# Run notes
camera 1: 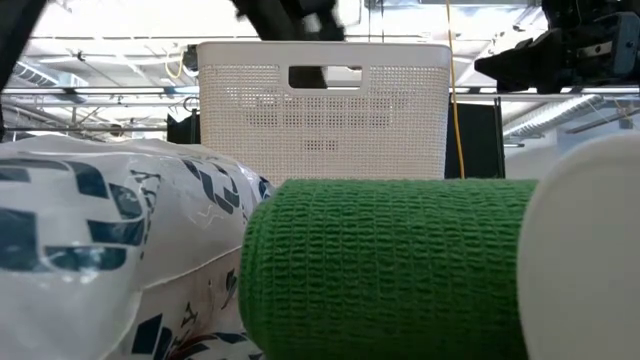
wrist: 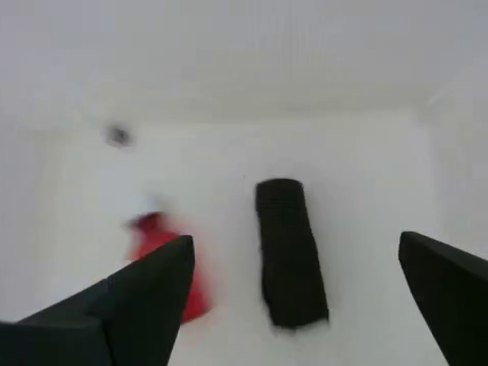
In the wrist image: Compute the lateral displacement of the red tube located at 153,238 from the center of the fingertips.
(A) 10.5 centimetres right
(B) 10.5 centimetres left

B

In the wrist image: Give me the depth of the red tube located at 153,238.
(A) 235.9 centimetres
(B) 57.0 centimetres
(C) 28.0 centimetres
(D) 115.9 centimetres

C

